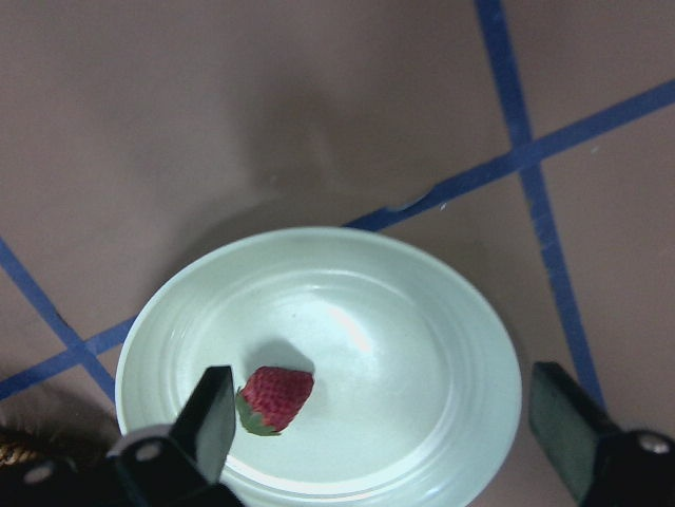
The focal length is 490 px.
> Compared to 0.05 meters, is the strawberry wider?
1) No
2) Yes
1
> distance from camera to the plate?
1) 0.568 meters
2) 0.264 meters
2
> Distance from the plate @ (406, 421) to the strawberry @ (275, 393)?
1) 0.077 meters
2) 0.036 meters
1
